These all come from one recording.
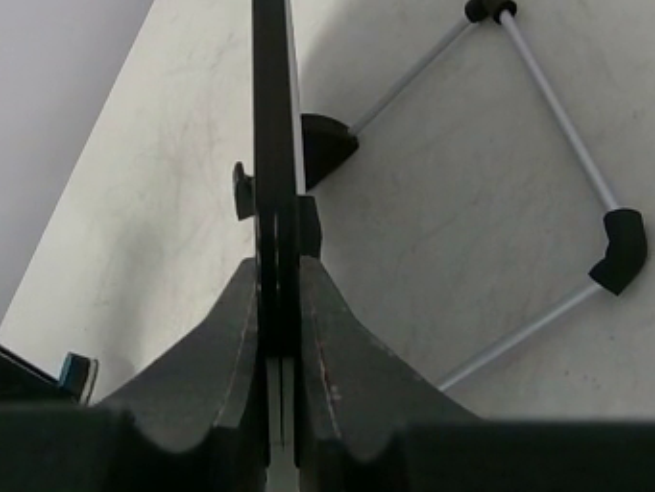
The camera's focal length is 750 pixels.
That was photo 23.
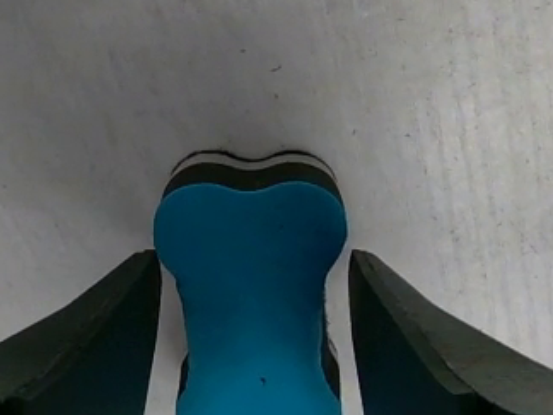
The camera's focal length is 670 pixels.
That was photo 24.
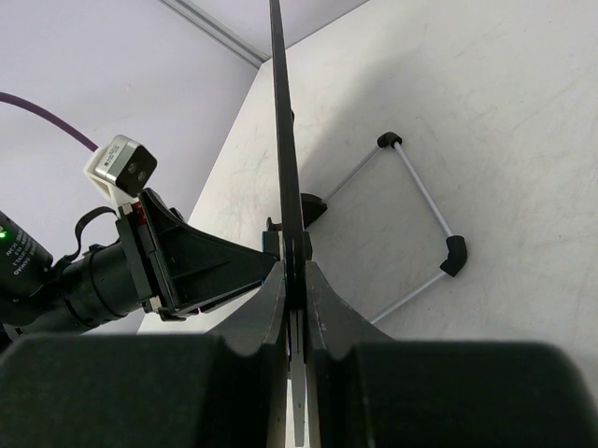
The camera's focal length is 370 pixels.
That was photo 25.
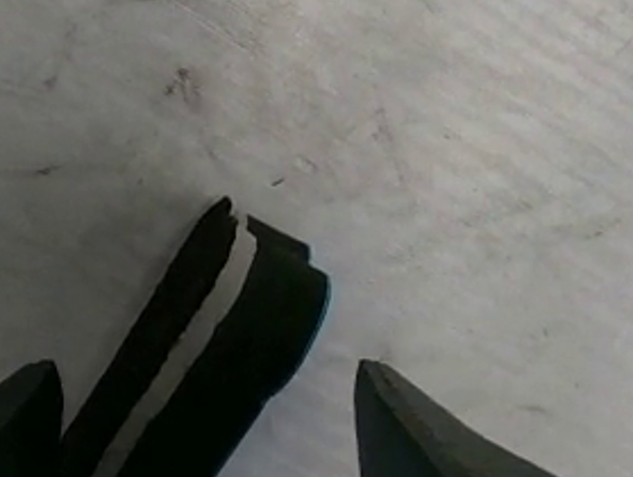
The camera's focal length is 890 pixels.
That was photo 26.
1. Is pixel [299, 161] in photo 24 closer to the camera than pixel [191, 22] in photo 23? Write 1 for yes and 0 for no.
1
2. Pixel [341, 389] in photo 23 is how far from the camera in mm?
roughly 88 millimeters
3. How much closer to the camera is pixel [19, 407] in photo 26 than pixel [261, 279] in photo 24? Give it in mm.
21 millimeters
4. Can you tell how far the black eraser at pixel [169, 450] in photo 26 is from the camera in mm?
roughly 134 millimeters
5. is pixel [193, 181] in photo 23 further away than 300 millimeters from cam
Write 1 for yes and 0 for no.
1
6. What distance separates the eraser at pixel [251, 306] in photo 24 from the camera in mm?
roughly 141 millimeters
